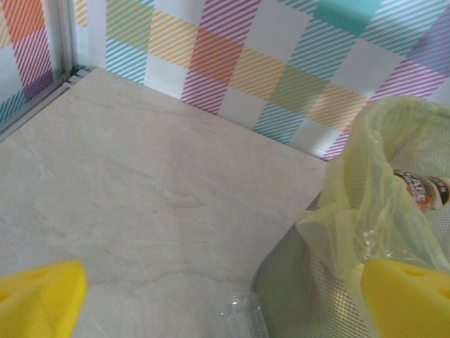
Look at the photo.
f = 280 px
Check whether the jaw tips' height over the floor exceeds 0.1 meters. Yes
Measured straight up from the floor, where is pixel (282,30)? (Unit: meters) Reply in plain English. It's 0.212 meters up.
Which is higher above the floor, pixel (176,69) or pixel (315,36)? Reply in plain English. Pixel (315,36) is higher.
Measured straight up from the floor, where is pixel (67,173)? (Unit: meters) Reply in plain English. It's 0.000 meters up.
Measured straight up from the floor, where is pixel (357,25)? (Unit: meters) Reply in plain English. It's 0.266 meters up.
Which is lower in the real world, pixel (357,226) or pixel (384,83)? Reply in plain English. It's pixel (384,83).
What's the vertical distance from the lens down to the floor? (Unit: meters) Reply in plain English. The camera is at 0.372 meters.
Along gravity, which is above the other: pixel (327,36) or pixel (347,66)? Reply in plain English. Pixel (327,36) is higher.
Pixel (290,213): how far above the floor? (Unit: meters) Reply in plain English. It's 0.000 meters up.
